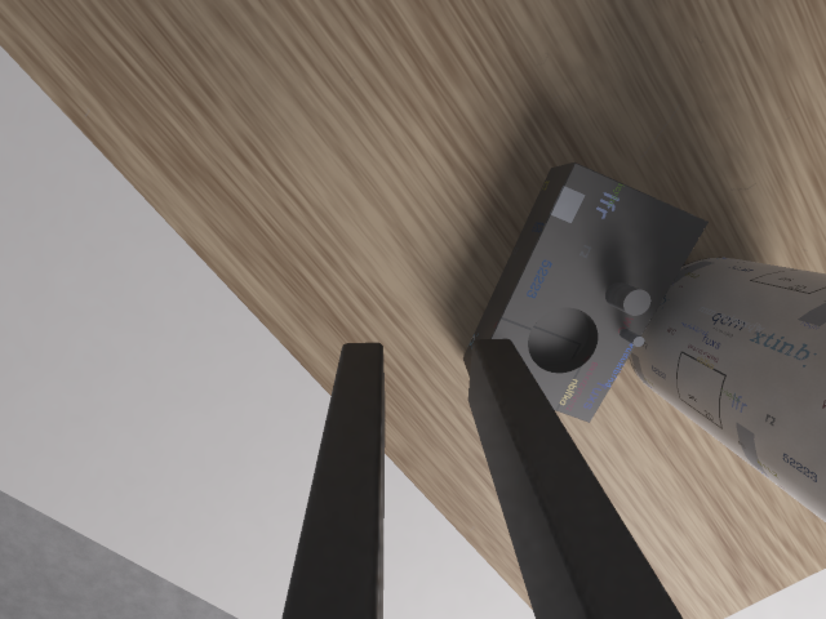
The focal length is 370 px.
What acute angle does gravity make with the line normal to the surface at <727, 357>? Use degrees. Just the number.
90

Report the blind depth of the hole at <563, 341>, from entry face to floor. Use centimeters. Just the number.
0.9

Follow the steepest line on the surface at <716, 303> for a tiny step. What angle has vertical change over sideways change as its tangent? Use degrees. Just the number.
90

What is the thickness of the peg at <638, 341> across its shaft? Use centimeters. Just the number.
0.4

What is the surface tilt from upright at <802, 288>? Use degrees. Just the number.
0

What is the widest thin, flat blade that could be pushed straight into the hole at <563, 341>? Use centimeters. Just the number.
3.1

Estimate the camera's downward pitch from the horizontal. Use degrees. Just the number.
74

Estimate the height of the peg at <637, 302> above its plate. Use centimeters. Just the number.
1.4

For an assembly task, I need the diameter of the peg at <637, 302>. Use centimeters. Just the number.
1.0

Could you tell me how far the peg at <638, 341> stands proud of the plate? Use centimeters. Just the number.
1.0

